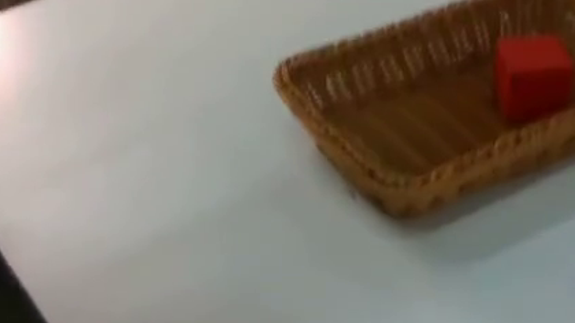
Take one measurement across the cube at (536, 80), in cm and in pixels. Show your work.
Real span ≈ 6.0 cm
Endpoints: (496, 80), (574, 80)
Span in the image = 574 − 496 = 78 px
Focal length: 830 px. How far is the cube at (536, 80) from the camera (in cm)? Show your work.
Depth = focal length × real span ÷ span in the image = 830 × 6.0 ÷ 78 = 63.8 cm
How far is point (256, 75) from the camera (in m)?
0.774
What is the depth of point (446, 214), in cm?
61.7
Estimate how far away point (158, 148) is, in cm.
69.7
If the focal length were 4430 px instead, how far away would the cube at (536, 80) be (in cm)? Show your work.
Depth = focal length × real span ÷ span in the image = 4430 × 6.0 ÷ 78 = 340.8 cm
